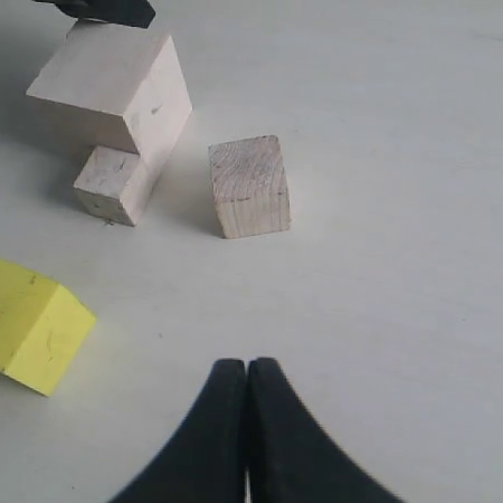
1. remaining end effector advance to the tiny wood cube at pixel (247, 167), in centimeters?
26.6 centimeters
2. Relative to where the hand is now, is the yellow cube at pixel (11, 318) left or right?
Left
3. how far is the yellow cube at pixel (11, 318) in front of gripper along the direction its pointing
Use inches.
7.7 inches
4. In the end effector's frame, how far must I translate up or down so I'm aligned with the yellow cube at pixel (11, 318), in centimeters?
8.1 centimeters down
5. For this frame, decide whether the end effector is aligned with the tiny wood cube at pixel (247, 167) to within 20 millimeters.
Yes
